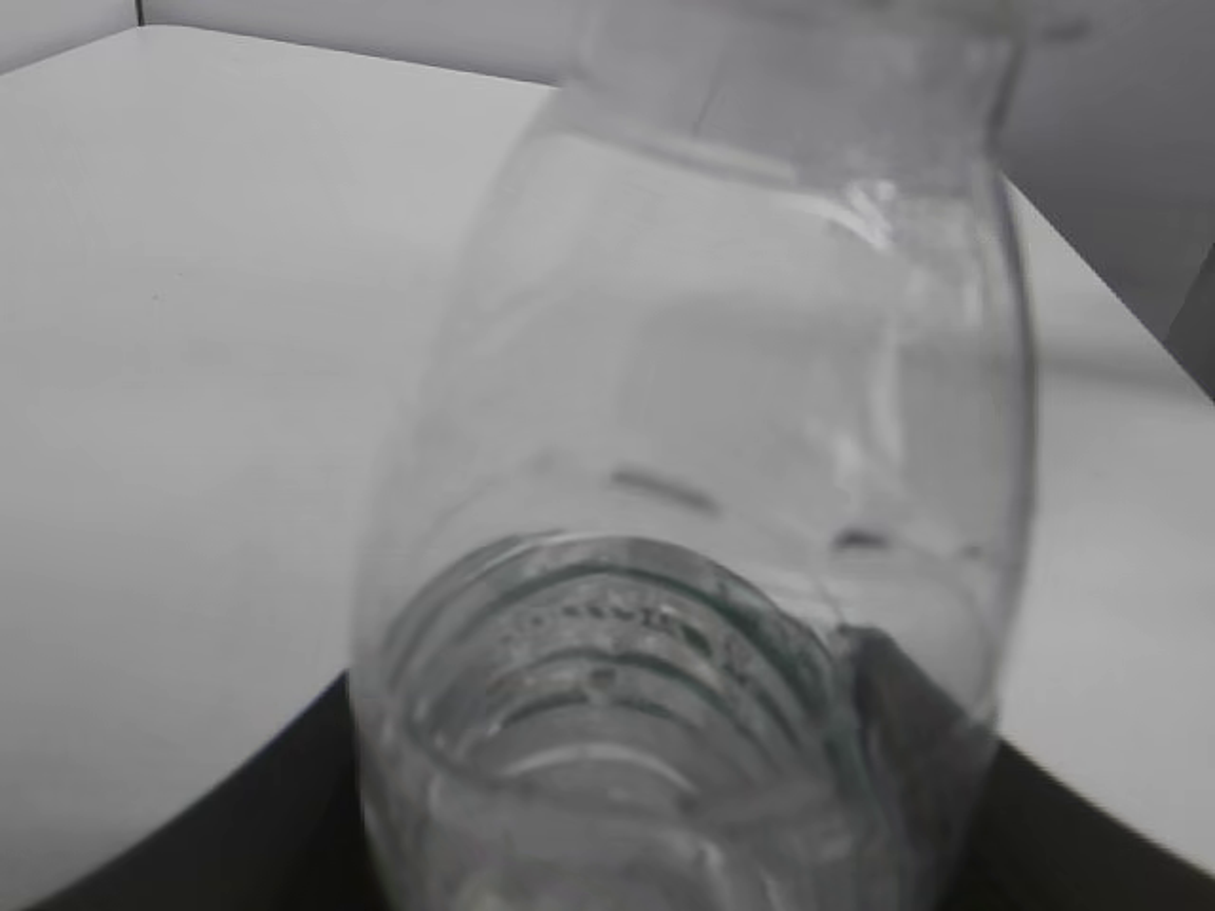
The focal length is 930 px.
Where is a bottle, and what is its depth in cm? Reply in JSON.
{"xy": [758, 378], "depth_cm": 33.0}
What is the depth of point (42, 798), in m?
0.165
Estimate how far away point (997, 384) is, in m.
0.352
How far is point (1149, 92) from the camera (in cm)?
59.8
